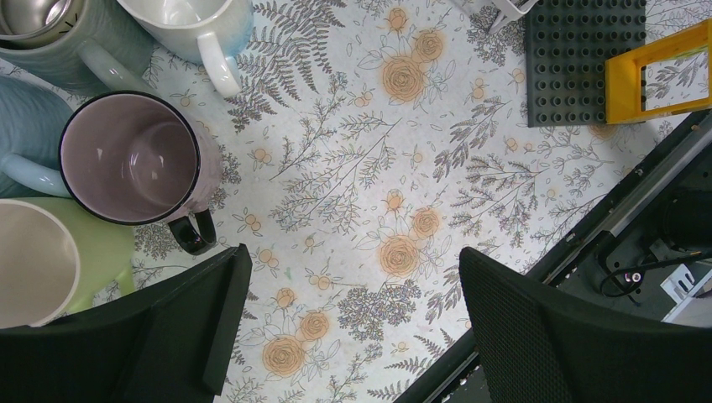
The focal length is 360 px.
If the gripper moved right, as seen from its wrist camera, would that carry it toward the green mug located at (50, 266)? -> no
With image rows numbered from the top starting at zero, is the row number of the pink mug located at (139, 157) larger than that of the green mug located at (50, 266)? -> no
